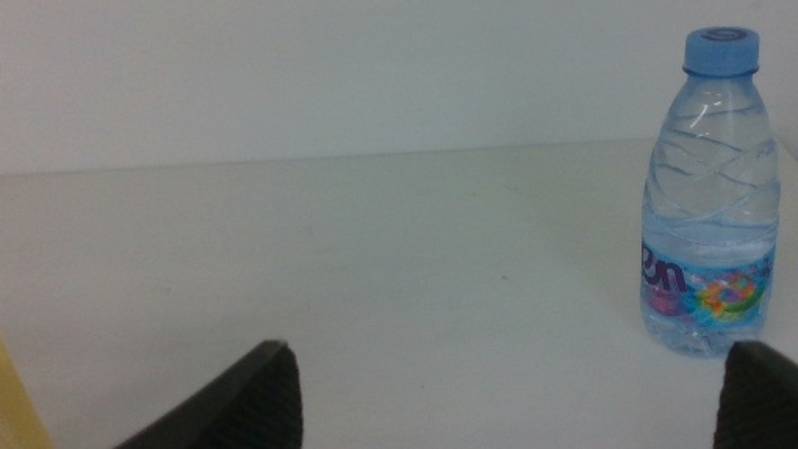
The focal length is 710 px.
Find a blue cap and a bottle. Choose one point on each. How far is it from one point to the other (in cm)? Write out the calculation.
Blue cap: at (722, 47), depth: about 31.2 cm
Bottle: at (712, 185), depth: about 33.5 cm
Offset in the image plane: about 6.0 cm
Depth offset = 33.5 - 31.2 = 2.3 cm
Distance = sqrt(offset in the image plane^2 + depth offset^2) = sqrt(6.0^2 + 2.3^2) = 6.4 cm
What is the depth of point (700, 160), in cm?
33.5
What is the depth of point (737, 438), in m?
0.109
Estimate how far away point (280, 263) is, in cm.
50.3
